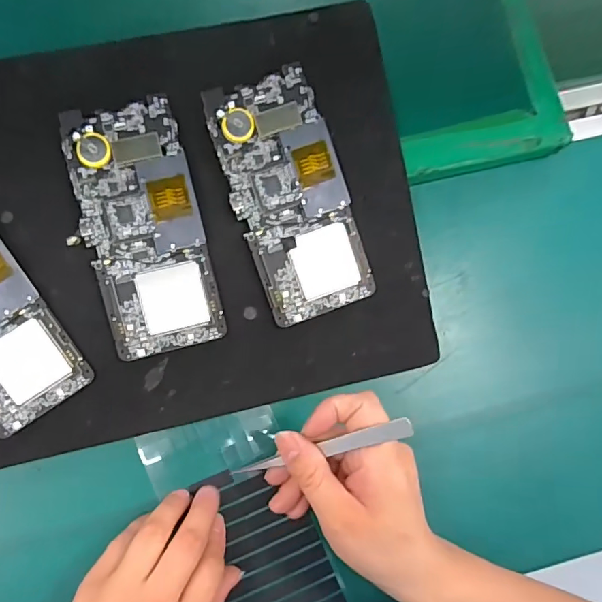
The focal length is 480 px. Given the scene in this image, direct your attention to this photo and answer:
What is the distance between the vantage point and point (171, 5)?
2.612 ft

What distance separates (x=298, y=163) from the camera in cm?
33.4

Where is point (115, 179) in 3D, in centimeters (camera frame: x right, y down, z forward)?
(-11.8, -7.5, 30.2)

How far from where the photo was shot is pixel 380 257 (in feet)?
1.152

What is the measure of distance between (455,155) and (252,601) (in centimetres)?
33.8

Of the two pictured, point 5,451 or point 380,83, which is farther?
point 380,83

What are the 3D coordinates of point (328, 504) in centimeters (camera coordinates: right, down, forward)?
(1.5, 11.5, 25.8)

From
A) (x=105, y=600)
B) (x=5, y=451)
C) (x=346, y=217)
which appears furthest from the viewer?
(x=346, y=217)

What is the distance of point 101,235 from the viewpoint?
297mm

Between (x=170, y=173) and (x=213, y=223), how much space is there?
0.133 feet

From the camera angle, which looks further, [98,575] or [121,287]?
[121,287]

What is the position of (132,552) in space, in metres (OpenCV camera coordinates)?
(-0.095, 0.143, 0.239)

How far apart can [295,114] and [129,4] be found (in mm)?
590

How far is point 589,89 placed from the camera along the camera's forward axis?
458mm

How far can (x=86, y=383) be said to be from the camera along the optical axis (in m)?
0.285

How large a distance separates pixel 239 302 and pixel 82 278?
10.3cm

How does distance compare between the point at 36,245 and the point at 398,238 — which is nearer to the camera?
the point at 36,245

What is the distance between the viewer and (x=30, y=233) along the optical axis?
11.36 inches

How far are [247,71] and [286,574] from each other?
33.1 centimetres

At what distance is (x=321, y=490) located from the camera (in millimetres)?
261

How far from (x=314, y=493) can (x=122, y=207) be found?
21.1 cm

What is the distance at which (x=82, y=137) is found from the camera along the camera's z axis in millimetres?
298

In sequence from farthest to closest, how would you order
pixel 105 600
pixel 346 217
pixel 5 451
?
pixel 346 217, pixel 5 451, pixel 105 600
